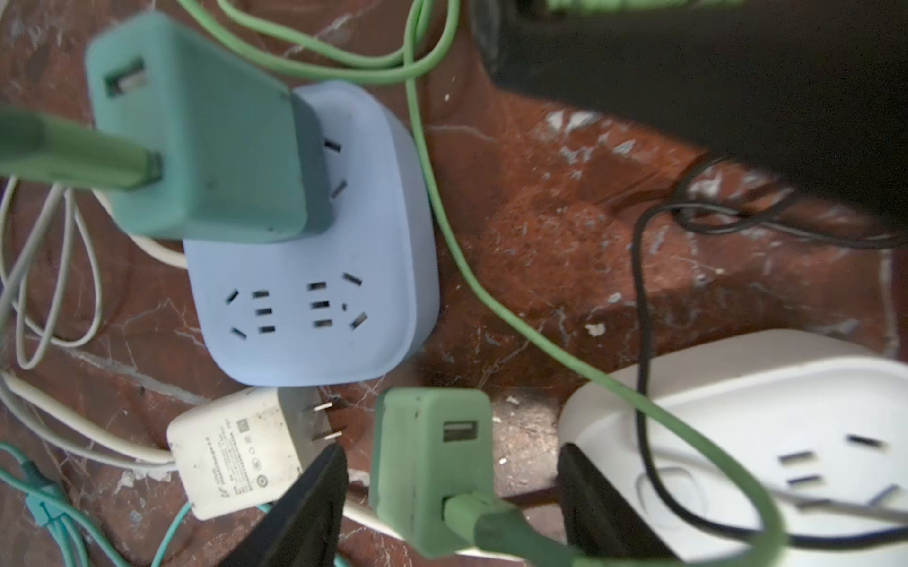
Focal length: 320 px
Operator: With one ping from a sonar on the camera, would it pick up the echo off the teal adapter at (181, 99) before the one off the plug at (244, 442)?
Robot: Yes.
Operator: Of left or right, which half of the picture lacks the plug?
Robot: Right.
Operator: If paint floods the photo upward from the bottom, does the plug stay clear of it longer than the teal adapter?
Robot: No.
Operator: To centre the teal adapter in the photo, should the teal adapter be slid right or left, as seen from the camera?
Robot: Right.
